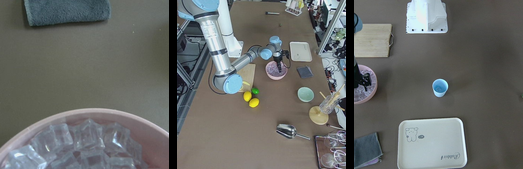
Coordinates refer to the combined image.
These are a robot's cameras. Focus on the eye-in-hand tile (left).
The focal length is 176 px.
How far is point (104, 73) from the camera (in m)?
0.253
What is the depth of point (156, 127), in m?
0.142
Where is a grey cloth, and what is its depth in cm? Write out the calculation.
Location: (67, 11)
Edge pixels: (25, 13), (110, 13)
Size in pixels = 110 − 25 = 85 px
Physical size ≈ 12.3 cm
Depth = focal length × physical size / size in pixels = 176 × 12.3 / 85 = 25.5 cm
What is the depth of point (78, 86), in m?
0.245
